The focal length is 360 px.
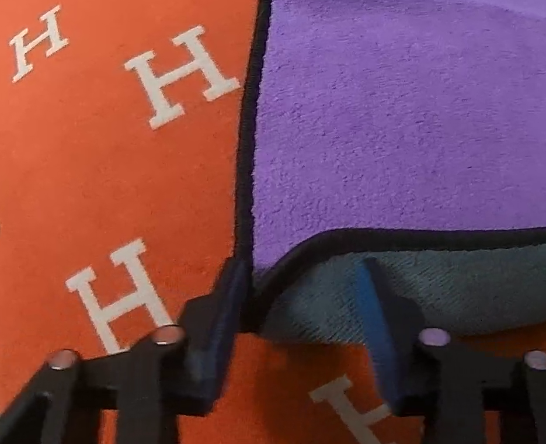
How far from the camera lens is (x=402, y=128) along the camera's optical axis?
0.458ft

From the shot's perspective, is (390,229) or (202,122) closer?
(390,229)

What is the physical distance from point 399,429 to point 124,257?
0.136m

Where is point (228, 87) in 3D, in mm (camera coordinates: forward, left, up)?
(155, 21, 60)

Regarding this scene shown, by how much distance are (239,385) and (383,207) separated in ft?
0.298

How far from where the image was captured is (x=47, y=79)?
16.6 cm

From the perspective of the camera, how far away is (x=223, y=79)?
0.156m

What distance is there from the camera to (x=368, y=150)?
0.456 ft

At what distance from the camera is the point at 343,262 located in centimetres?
11.7

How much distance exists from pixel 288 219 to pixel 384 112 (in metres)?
0.061

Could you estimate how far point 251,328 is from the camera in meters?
0.120

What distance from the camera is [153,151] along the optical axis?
6.00 inches

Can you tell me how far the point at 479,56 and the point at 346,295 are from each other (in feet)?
0.435

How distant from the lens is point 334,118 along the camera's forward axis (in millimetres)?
142

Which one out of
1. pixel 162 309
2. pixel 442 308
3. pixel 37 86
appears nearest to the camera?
pixel 442 308

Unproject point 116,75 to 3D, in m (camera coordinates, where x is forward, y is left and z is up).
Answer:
(0.162, 0.082, 0.072)

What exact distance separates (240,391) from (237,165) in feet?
0.300

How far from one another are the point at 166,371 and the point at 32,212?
13.1 cm

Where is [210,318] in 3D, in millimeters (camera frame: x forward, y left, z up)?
(89, 16, -25)

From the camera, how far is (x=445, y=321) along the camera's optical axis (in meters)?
0.120

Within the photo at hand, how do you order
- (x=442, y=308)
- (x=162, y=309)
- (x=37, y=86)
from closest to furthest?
(x=442, y=308)
(x=162, y=309)
(x=37, y=86)

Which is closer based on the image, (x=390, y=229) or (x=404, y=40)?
(x=390, y=229)

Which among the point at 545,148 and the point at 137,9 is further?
the point at 137,9
